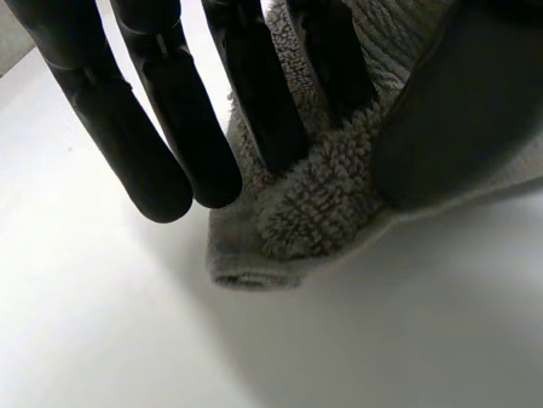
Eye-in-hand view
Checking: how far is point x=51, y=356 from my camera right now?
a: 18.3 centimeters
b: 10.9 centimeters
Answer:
a: 18.3 centimeters
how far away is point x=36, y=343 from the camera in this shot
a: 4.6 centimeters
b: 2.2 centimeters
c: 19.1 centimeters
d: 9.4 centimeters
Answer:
c: 19.1 centimeters
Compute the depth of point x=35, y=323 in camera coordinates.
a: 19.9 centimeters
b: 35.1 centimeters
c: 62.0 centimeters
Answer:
a: 19.9 centimeters
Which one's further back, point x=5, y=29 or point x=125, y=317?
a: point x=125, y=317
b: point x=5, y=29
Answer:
b: point x=5, y=29
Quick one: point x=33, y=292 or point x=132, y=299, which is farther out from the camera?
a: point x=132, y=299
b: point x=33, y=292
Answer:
b: point x=33, y=292
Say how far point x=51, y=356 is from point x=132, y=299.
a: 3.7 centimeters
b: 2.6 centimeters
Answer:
a: 3.7 centimeters
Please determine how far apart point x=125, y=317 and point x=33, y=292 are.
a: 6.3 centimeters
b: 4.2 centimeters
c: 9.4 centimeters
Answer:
a: 6.3 centimeters
